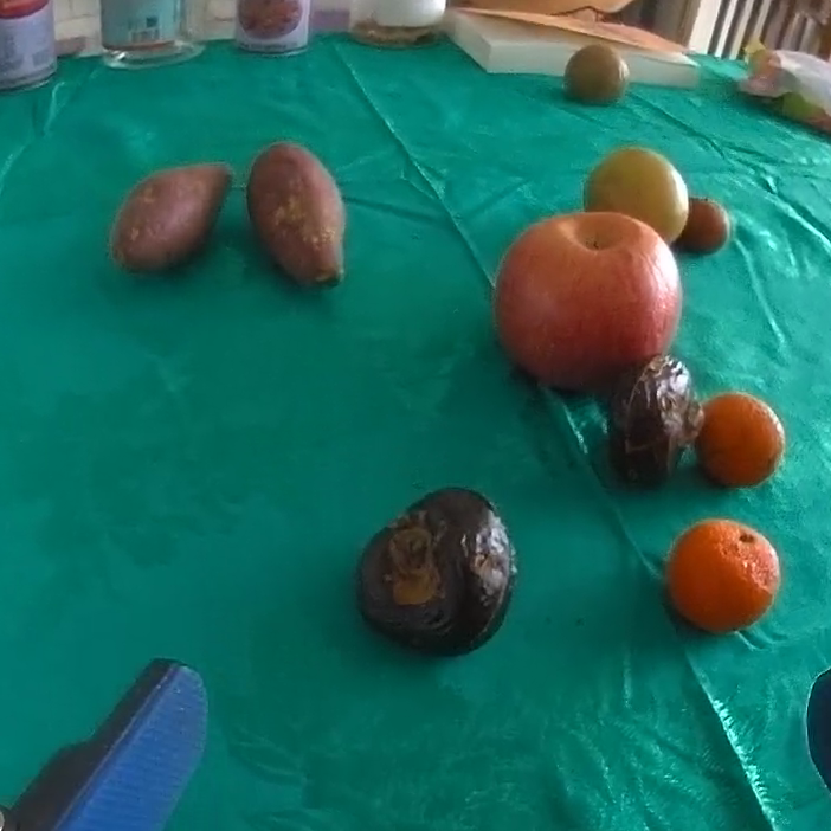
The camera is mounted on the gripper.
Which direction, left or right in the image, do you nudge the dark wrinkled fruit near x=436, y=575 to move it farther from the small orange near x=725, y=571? left
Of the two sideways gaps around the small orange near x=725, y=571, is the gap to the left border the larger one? yes
